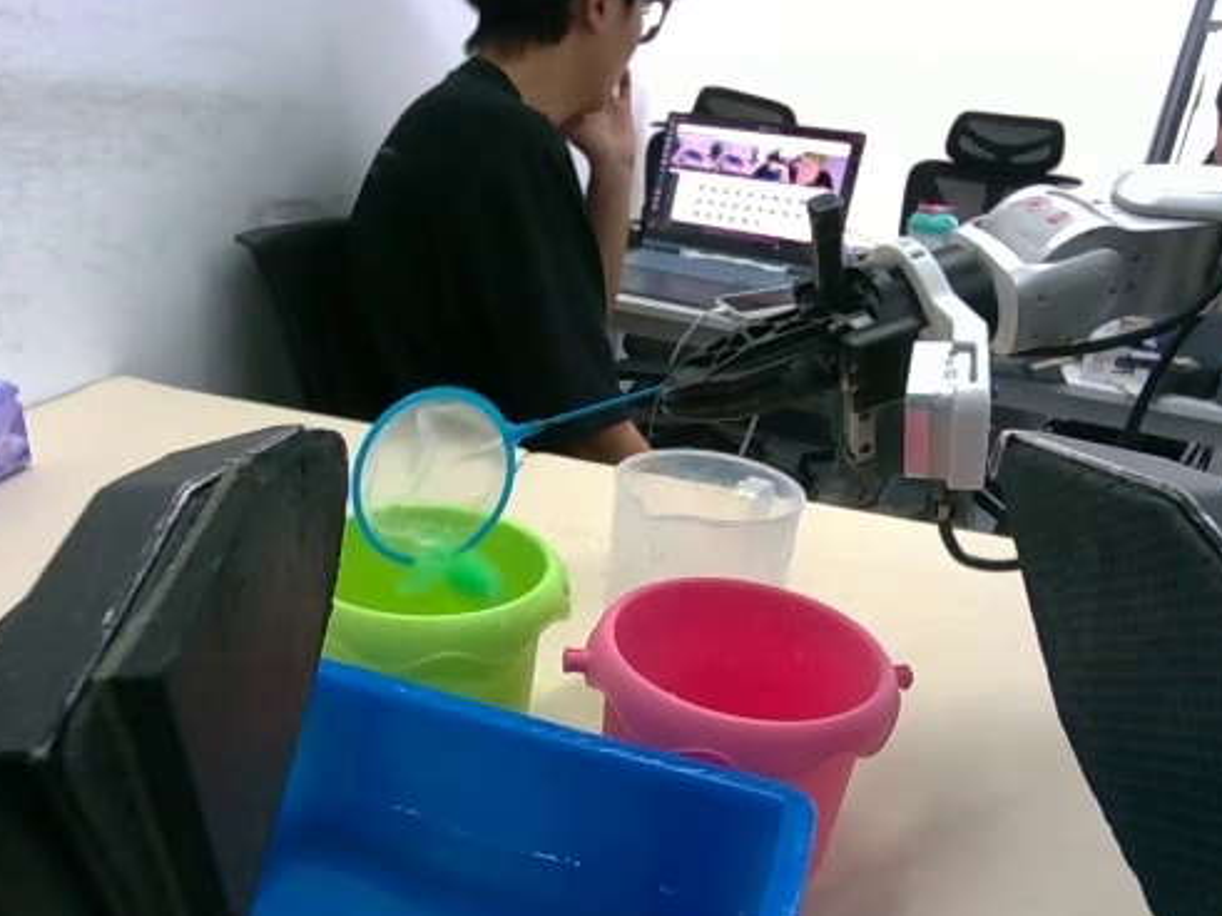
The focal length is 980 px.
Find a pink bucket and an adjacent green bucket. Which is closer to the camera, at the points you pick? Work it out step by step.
Pink bucket: pixel (745, 675), depth ≈ 38.8 cm
Adjacent green bucket: pixel (456, 643), depth ≈ 34.5 cm
Depths: 34.5 < 38.8
Answer: adjacent green bucket
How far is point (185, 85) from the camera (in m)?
0.856
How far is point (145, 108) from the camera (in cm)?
82.2
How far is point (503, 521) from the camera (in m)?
0.407
